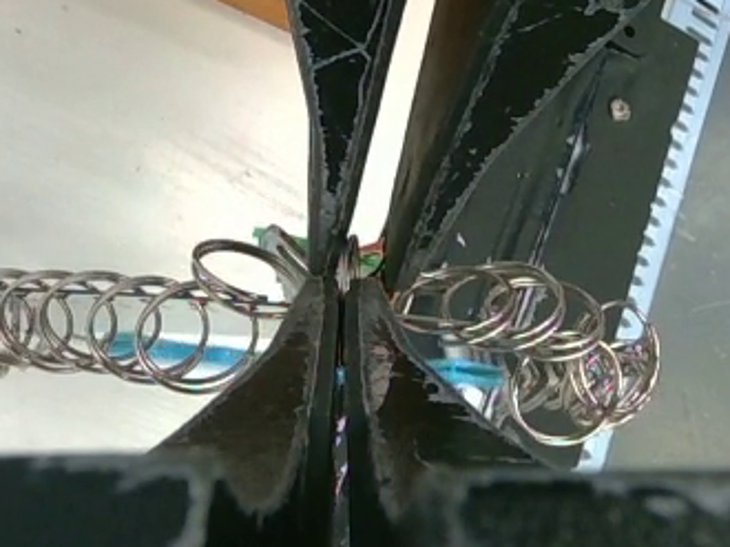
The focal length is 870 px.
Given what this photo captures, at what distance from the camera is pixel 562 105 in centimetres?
41.7

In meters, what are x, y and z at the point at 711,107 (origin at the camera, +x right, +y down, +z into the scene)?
(0.184, -0.088, 0.453)

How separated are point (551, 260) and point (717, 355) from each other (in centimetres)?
10.6

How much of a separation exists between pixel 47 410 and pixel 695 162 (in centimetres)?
33.2

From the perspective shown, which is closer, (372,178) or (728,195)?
(372,178)

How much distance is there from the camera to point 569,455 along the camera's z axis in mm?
401

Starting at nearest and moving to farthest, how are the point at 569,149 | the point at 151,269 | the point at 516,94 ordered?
1. the point at 516,94
2. the point at 151,269
3. the point at 569,149

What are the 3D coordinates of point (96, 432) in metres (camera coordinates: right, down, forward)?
(-0.102, 0.060, 0.335)

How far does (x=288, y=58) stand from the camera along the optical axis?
0.372 m

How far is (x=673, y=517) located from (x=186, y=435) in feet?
0.197

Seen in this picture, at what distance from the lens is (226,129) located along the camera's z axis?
360 millimetres

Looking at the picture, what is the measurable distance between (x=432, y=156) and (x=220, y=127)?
0.797 feet

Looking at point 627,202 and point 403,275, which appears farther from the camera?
point 627,202

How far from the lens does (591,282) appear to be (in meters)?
0.416

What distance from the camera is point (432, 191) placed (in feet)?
0.439

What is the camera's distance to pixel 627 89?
1.411ft

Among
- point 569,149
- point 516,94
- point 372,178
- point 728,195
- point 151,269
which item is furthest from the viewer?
point 728,195

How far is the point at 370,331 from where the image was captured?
116 millimetres

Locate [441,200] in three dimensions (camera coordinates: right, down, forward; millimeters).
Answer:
(12, -12, 135)

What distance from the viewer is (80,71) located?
340mm

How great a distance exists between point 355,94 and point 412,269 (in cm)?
4.0

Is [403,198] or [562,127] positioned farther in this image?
[562,127]

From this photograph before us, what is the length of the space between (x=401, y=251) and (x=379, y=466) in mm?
76
